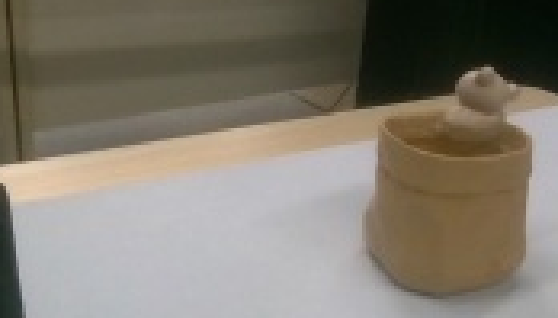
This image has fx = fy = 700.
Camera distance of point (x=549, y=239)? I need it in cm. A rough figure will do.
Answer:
~41 centimeters.
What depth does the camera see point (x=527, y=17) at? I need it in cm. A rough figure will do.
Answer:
~150 centimeters.
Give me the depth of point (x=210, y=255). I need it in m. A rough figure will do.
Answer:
~0.37 meters.
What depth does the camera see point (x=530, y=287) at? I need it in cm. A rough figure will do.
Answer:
~37 centimeters.
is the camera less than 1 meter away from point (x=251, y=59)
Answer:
No.
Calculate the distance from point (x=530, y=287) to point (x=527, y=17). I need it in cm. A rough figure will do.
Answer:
~126 centimeters.
